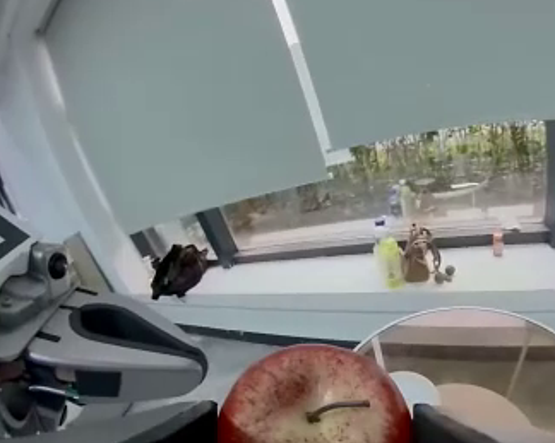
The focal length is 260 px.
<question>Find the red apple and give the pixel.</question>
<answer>column 316, row 442</answer>
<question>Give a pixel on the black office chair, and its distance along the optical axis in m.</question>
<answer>Not found</answer>
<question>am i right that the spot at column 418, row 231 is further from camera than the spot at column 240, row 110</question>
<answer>No</answer>
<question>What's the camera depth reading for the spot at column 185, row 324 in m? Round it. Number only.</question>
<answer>1.83</answer>
